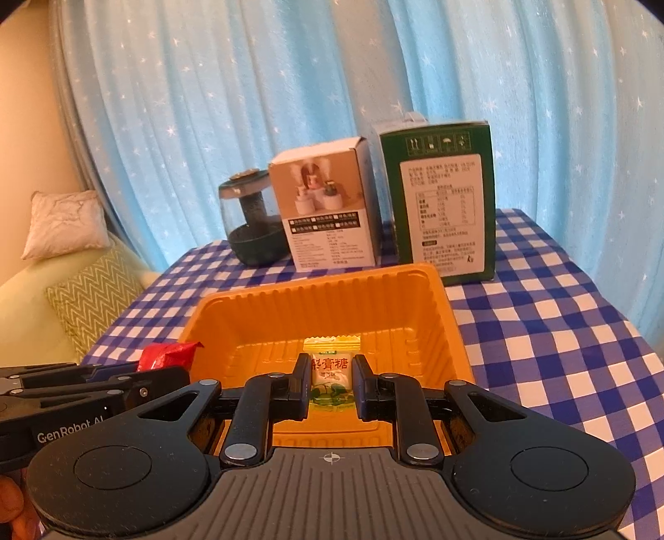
the surface at (206, 329) depth (from camera) (cm):
33.8
the surface at (386, 394) distance to camera (cm):
9.4
the surface at (174, 225) ↔ the surface at (82, 236) distance (cm):
46.1
